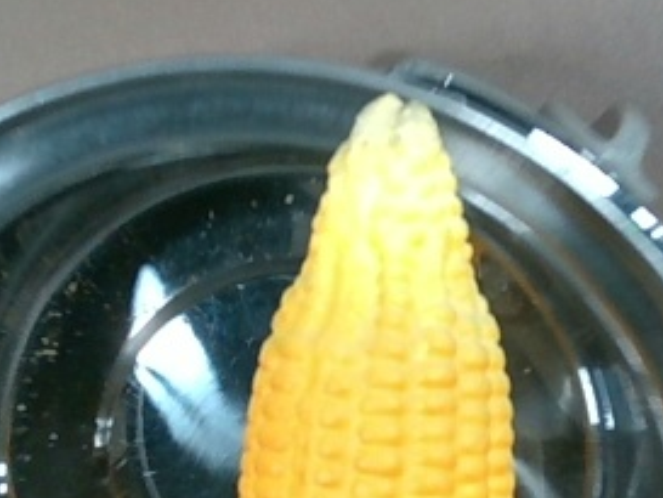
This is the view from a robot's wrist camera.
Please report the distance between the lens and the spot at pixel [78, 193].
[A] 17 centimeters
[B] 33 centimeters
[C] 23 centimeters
C
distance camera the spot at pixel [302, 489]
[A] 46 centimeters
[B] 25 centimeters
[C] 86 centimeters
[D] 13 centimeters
D
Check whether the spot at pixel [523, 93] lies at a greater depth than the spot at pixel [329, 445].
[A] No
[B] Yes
B
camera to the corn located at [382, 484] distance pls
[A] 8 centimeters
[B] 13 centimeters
B
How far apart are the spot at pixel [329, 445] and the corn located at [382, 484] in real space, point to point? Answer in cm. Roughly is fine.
1 centimeter
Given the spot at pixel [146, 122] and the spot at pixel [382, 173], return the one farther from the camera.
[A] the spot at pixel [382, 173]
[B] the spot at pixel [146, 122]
B
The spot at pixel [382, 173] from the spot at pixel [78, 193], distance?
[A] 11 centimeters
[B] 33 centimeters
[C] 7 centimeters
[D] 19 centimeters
A
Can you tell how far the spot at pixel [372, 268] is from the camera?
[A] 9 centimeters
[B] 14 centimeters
B
